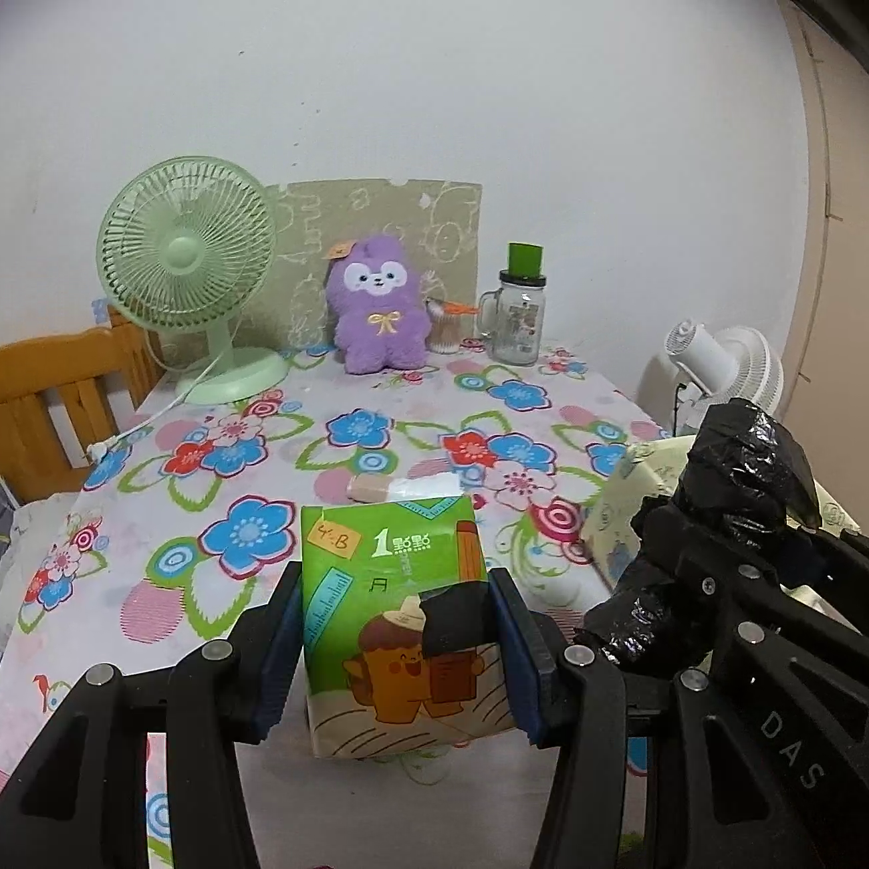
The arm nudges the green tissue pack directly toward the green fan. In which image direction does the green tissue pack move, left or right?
left
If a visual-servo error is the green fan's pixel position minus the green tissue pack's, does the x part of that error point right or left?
left
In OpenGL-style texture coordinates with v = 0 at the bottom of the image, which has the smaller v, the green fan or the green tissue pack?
the green tissue pack
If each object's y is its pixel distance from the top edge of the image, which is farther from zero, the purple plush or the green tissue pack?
the green tissue pack
